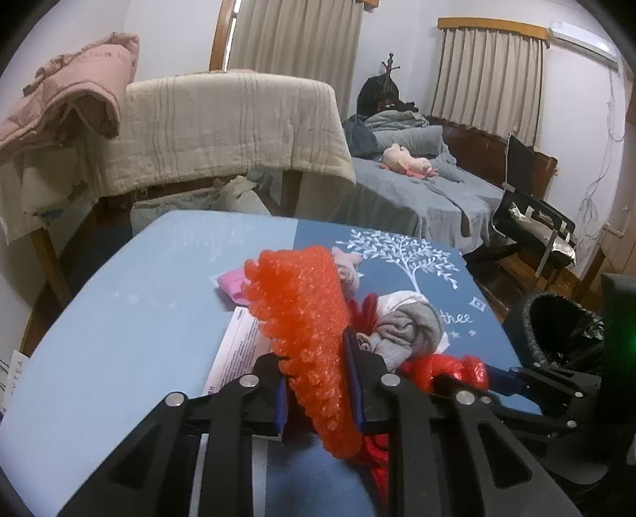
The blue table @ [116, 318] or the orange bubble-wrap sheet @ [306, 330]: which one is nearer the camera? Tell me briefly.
The orange bubble-wrap sheet sits closer.

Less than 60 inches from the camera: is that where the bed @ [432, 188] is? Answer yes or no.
Yes

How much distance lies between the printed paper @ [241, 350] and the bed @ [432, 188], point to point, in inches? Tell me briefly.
43.6 inches

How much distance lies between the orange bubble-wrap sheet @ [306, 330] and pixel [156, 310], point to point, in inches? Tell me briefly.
~8.6 inches

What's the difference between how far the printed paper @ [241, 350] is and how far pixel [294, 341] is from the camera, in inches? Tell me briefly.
3.2 inches, approximately.

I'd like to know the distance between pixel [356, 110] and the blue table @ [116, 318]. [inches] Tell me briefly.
Just about 126.7 inches.

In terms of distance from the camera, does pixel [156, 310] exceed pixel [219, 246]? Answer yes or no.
No

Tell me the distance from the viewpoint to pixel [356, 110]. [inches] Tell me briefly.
It's 105.8 inches away.

